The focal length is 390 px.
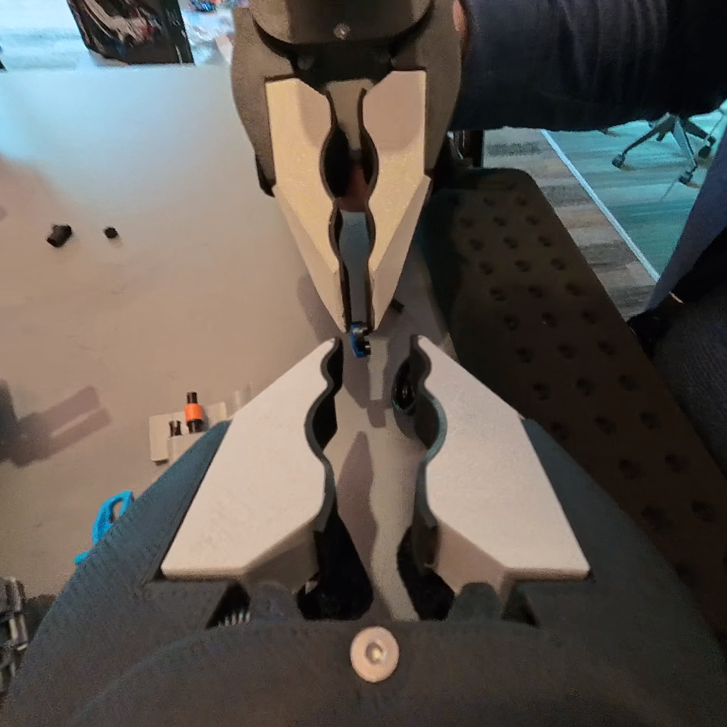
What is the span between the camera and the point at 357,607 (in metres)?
0.153

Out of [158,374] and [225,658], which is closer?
[225,658]

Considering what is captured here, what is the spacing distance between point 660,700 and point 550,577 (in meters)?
0.018

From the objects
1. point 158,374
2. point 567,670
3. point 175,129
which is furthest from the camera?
point 175,129

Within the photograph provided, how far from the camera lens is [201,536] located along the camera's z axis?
6.7 centimetres

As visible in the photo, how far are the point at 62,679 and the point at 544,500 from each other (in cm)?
7.7

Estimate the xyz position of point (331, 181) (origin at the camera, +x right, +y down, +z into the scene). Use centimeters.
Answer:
(-1.4, -7.9, 17.7)

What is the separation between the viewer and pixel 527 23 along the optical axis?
0.247 m

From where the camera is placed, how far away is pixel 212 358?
0.220 metres

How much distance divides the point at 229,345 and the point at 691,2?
14.39 inches

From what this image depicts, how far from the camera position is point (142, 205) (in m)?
0.292

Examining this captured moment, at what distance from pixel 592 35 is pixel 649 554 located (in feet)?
1.091

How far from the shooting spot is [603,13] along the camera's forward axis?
10.17 inches

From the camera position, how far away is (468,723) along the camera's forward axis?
41 millimetres

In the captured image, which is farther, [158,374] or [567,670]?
[158,374]

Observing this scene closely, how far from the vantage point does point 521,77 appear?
26.3cm

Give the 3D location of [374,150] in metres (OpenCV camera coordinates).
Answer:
(0.005, -0.084, 0.160)

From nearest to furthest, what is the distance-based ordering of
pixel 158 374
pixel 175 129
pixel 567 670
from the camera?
1. pixel 567 670
2. pixel 158 374
3. pixel 175 129

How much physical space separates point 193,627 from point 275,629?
0.044 feet

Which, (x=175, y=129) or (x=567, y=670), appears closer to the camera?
(x=567, y=670)

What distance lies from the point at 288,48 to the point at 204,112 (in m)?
0.252

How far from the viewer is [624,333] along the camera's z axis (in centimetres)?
21.0

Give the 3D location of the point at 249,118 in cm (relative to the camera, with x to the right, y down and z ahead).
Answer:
(-4.5, -9.7, 16.3)
